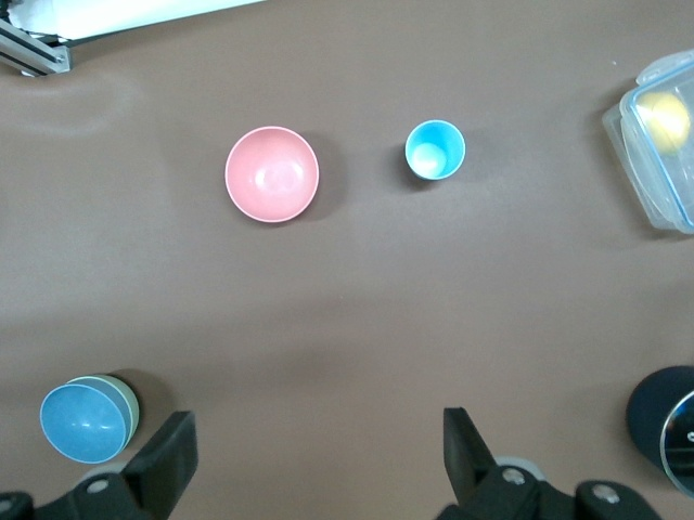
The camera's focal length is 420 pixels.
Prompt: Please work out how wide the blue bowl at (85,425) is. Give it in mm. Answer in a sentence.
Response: To fit around the blue bowl at (85,425), the fingers should spread 139 mm.

